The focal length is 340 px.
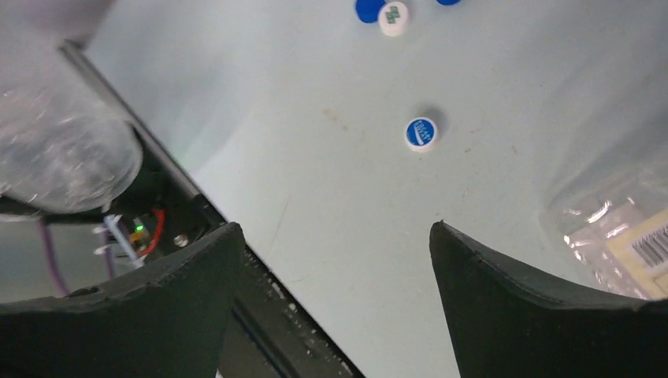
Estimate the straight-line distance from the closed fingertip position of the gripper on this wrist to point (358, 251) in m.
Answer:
0.186

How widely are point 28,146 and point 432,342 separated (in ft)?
1.268

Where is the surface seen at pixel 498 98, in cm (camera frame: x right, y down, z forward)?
(14.2, -8.0, 29.6)

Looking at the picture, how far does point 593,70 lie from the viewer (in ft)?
0.894

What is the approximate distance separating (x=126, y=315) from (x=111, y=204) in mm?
346

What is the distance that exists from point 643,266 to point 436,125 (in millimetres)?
181

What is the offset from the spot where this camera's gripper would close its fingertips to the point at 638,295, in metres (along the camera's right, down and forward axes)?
(0.170, 0.042, 0.039)

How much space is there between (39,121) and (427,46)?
13.96 inches

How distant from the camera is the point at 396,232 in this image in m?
0.318

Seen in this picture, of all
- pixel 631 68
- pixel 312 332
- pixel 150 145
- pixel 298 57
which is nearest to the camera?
pixel 631 68

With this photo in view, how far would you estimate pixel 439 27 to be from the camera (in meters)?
0.320

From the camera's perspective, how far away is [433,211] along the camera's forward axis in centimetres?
30.8

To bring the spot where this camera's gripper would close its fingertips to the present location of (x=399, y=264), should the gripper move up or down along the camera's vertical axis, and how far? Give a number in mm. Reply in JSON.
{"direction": "down", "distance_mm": 51}

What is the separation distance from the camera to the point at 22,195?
0.285 m

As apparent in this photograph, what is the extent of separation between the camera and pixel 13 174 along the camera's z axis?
281 mm

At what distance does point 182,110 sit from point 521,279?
0.435 metres

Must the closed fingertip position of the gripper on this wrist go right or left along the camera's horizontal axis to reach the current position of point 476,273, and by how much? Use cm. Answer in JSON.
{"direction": "right", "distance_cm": 4.1}

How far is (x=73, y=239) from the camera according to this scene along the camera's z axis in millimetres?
474

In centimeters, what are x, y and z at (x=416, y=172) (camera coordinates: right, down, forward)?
(7.4, -1.6, 31.6)

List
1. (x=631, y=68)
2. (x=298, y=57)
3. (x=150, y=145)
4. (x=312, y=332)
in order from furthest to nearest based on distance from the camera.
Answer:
(x=150, y=145), (x=298, y=57), (x=312, y=332), (x=631, y=68)

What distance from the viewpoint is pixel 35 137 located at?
0.287 meters

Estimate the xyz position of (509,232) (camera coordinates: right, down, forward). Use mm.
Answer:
(145, 36, 284)

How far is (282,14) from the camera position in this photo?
38.5cm

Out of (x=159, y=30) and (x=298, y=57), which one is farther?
(x=159, y=30)

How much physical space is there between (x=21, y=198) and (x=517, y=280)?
0.373 metres

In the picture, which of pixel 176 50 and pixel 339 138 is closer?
pixel 339 138

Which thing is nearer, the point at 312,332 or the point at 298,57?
the point at 312,332
